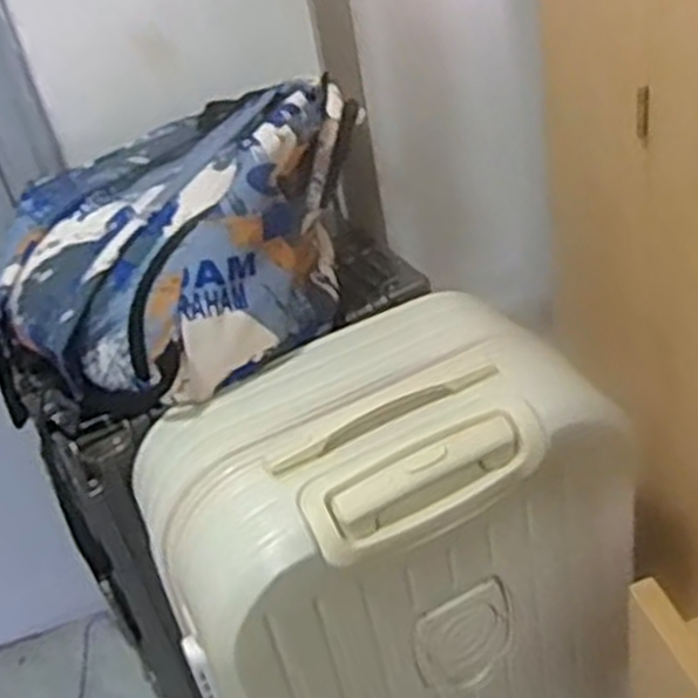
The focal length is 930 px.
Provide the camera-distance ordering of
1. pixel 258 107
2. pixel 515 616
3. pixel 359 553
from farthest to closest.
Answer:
pixel 258 107, pixel 515 616, pixel 359 553

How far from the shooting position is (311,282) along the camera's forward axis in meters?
0.922

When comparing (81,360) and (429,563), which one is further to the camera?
(81,360)

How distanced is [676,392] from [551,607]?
0.256 metres

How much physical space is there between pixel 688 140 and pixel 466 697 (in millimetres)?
551

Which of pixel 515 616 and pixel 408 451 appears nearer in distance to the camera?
pixel 408 451

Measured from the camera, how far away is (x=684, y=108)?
0.774 metres

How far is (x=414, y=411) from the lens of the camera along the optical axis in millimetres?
787

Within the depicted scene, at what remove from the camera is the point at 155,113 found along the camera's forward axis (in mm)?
1111

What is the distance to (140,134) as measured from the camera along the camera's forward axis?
1.115m

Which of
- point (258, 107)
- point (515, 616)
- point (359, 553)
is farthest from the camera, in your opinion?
point (258, 107)

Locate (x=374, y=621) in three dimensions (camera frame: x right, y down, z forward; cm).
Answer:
(2.3, 22.8, 79.3)

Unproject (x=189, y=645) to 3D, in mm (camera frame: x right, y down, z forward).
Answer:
(-134, 253, 823)

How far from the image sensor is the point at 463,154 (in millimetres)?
1210

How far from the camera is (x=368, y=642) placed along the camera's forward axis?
80.1cm

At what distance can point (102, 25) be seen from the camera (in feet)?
3.490

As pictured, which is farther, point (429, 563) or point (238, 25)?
point (238, 25)

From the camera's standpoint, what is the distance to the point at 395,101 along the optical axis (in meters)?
1.170

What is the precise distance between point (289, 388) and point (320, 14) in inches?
16.20

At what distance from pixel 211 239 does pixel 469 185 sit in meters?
0.522

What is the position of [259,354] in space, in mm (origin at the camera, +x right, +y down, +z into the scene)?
(-81, 4, 873)

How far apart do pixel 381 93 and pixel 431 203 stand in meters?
0.165

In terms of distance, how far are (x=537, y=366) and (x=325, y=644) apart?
0.298 metres
